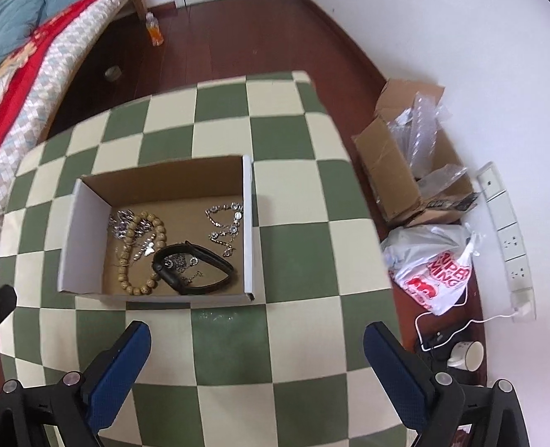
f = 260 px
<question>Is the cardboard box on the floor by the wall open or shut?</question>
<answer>Open, with its flaps up</answer>
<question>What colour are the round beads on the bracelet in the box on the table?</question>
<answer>The round beads are tan.</answer>
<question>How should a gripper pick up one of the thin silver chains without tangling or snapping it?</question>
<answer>Pinch one end gently, lift slowly</answer>
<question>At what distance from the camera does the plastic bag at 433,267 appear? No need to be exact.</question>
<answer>Looks like 22 inches.</answer>
